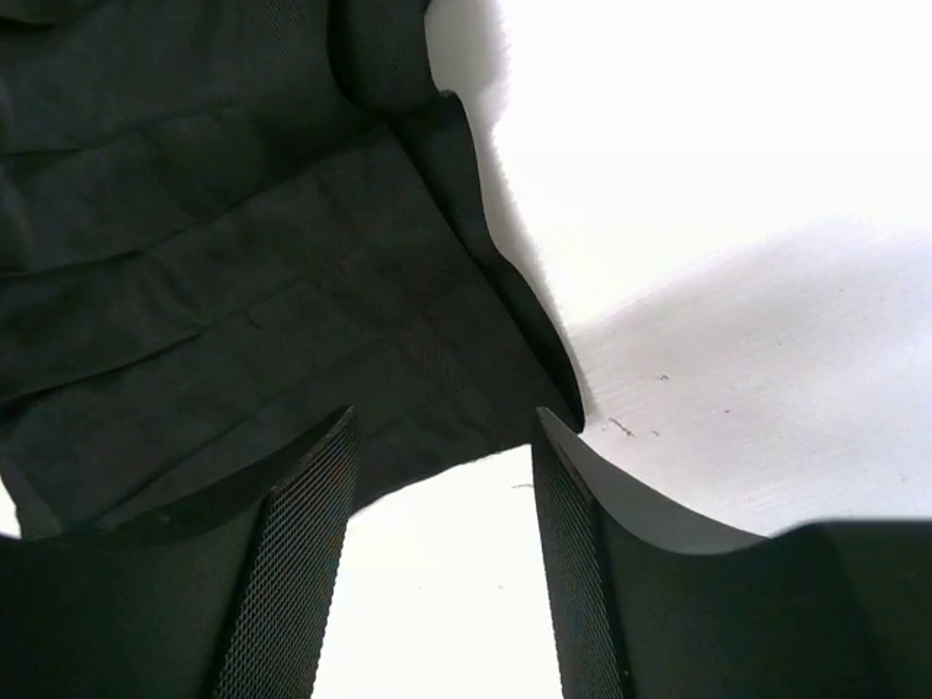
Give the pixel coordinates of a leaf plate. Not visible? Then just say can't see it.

can't see it

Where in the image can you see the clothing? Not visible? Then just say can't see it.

220,248

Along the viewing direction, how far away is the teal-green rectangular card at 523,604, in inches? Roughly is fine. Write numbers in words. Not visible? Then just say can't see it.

can't see it

